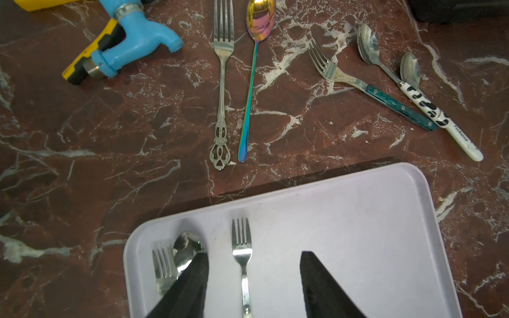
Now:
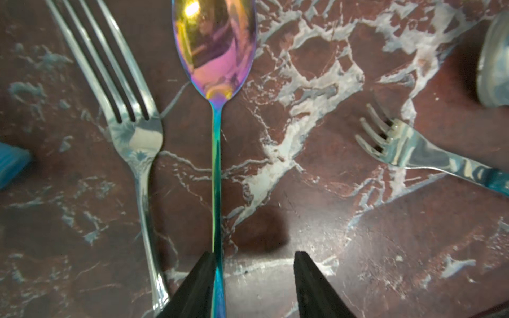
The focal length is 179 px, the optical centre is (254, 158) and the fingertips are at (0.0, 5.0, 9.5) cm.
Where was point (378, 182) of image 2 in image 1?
[321, 86]
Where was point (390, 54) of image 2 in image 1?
[326, 37]
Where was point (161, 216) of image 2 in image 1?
[226, 81]
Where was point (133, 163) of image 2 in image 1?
[220, 57]
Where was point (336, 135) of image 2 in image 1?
[304, 63]
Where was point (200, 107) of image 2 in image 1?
[249, 42]
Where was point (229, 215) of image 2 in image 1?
[256, 87]
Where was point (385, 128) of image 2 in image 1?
[324, 62]
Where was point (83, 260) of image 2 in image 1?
[189, 93]
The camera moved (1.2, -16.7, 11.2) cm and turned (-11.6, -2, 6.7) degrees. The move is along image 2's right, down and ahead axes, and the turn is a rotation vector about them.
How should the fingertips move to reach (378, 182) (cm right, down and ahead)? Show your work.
In image 1: (321, 86)
Lens distortion: small, but non-square pixels can throw off triangulation
Depth by eye ~ 11.0 cm
Right of the camera = (x - centre x) * depth / focal length = (378 - 254) * 11.0 / 179 = 7.6 cm
Down from the camera = (y - centre y) * depth / focal length = (182 - 158) * 11.0 / 179 = 1.5 cm
Offset = (right, down, depth) - fingertips = (7.6, 1.5, 11.0) - (0.0, 5.0, 9.5) = (7.6, -3.5, 1.5) cm
Between the fingers? no
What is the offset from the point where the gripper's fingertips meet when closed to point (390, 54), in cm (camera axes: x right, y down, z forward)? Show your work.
In image 1: (326, 37)
Lens distortion: small, but non-square pixels can throw off triangulation
Depth by eye ~ 10.3 cm
Right of the camera ~ 7.9 cm
Down from the camera ~ -5.6 cm
Offset = (right, down, depth) - fingertips = (7.9, -5.6, 10.3) - (0.0, 5.0, 9.5) = (7.9, -10.6, 0.8) cm
Between the fingers? no
